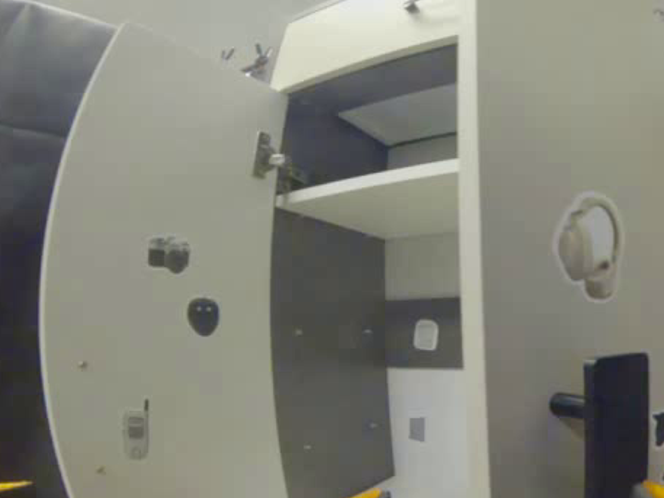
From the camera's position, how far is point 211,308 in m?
0.440

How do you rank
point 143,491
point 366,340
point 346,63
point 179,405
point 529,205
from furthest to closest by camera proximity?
1. point 366,340
2. point 346,63
3. point 179,405
4. point 143,491
5. point 529,205

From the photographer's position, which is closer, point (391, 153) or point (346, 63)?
point (346, 63)

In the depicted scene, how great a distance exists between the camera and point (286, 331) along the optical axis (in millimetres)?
527

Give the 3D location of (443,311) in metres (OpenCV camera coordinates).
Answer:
(0.163, 0.104, 0.649)

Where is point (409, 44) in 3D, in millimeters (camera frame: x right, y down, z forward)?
(66, -260, 464)

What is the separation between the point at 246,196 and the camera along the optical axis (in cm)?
49.1

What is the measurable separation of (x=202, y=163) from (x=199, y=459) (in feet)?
1.039

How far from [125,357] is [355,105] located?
444 mm

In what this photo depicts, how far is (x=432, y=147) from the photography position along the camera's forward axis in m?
0.705

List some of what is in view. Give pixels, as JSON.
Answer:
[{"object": "dark bar handle", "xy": [610, 494]}]

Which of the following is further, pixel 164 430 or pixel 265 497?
pixel 265 497

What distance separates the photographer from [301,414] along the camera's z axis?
1.716 ft

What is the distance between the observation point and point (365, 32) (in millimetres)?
512

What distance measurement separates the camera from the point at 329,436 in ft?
1.831

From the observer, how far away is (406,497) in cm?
59.1

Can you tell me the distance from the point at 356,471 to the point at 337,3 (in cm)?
74.3

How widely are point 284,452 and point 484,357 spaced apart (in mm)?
427
